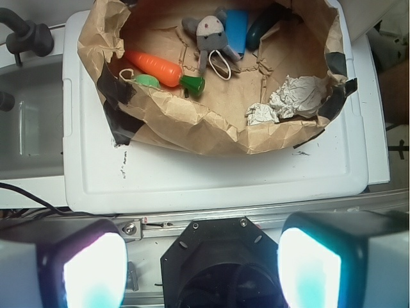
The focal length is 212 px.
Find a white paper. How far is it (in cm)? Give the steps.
Position in the image: (261, 114)
Edges: (246, 114), (275, 112)
Size in pixels = sqrt((275 - 246)^2 + (114 - 112)^2) = 29 px
True size: about 3.8 cm
Depth = focal length * true size / size in pixels = 212 * 3.8 / 29 = 27.8 cm
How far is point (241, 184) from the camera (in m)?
0.285
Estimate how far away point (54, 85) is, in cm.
29.5
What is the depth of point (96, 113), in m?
0.288
